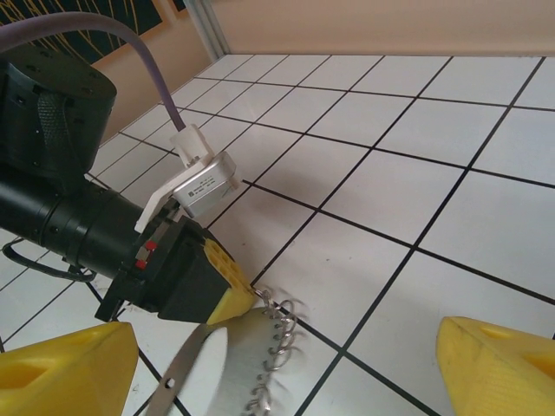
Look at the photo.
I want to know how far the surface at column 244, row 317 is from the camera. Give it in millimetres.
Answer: About 280 millimetres.
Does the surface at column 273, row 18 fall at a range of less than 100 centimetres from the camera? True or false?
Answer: True.
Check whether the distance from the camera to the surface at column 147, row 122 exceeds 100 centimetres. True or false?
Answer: False.
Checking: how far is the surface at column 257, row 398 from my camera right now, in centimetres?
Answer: About 23.3 centimetres.
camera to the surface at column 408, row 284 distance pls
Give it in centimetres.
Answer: About 25.2 centimetres.
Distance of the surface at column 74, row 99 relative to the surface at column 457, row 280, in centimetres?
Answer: About 26.9 centimetres.
